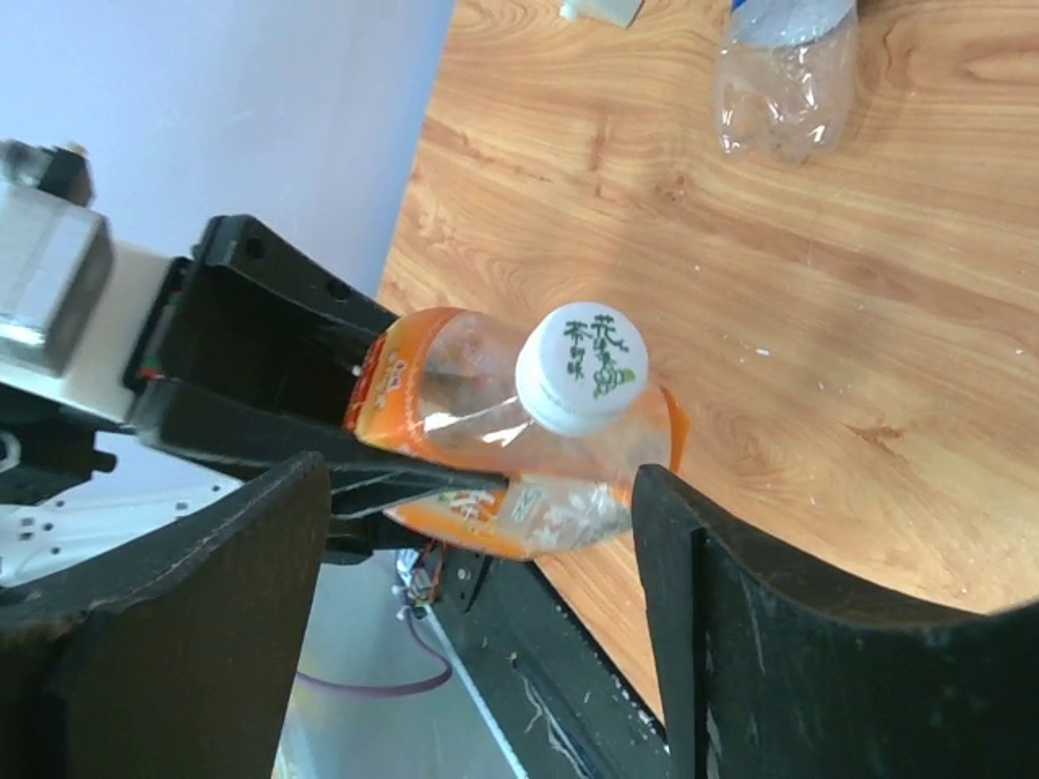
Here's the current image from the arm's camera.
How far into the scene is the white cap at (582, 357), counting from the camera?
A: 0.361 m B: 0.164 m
B
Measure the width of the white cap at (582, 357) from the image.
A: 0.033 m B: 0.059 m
A
